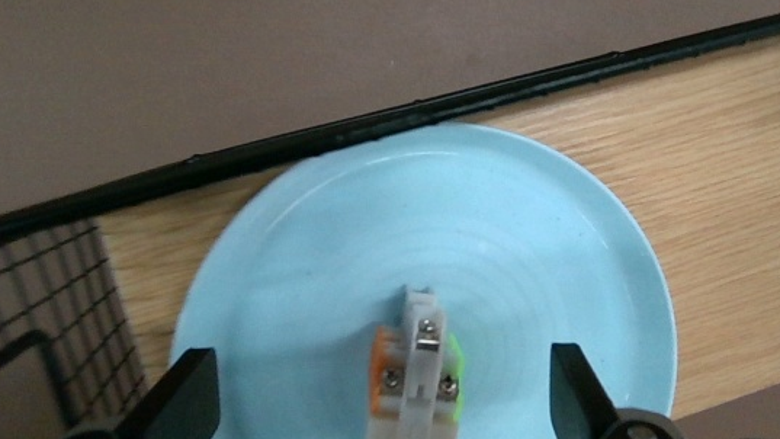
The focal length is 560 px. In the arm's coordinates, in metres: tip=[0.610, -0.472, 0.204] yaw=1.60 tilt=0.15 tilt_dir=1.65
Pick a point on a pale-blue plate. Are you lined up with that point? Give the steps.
Pale-blue plate: at (535, 226)
Spot straight below the gripper: (376, 297)
Gap right in the image ≈ 0.063 m
Gap up in the image ≈ 0.024 m
Image right, in the arm's axes = (cos(yaw), sin(yaw)) = (cos(1.60), sin(1.60)) = (-0.029, 1.000)
Image up, in the arm's axes = (-sin(yaw), cos(yaw)) = (-1.000, -0.029)
Move = gap right · image right + gap up · image up = 0.063 · (-0.029, 1.000) + 0.024 · (-1.000, -0.029) = (-0.026, 0.062) m
Goal = tip + move = (0.610, -0.472) + (-0.026, 0.062) = (0.584, -0.410) m
Length of the move = √((-0.026)² + 0.062²) = 0.067 m
Lined up (within 0.02 m)? 0.067 ≥ 0.02, so no
